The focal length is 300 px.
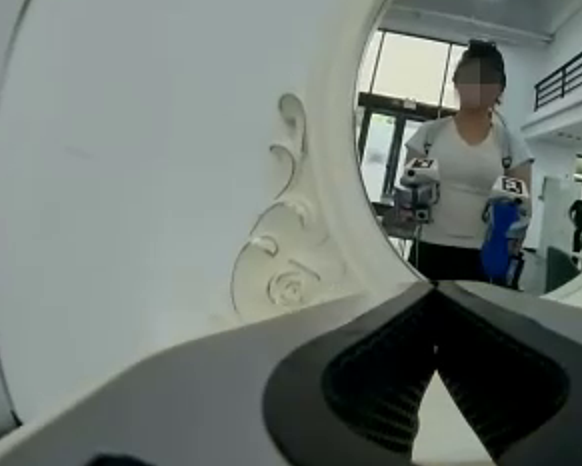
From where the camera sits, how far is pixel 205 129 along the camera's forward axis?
40.9 centimetres

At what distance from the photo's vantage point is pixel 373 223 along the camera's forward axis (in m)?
0.357

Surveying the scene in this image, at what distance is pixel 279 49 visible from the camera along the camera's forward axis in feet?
1.143

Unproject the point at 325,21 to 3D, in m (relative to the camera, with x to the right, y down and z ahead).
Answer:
(0.022, -0.253, 0.317)

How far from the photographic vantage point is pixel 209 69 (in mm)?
396

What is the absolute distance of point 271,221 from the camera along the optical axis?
0.389m

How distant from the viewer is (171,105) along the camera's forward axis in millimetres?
431

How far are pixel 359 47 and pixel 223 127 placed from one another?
0.659 feet

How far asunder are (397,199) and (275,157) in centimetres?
15.6

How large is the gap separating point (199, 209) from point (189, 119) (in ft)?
0.392

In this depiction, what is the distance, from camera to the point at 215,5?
38.2cm

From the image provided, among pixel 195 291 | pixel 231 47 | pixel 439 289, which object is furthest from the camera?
pixel 195 291

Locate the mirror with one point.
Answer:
(509,107)

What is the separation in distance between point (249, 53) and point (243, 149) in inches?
4.90

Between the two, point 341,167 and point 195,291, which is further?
point 195,291

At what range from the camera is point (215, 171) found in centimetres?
41.2

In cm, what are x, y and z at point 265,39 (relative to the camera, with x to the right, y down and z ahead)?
(-5.1, -23.9, 35.5)

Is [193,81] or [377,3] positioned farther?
[193,81]
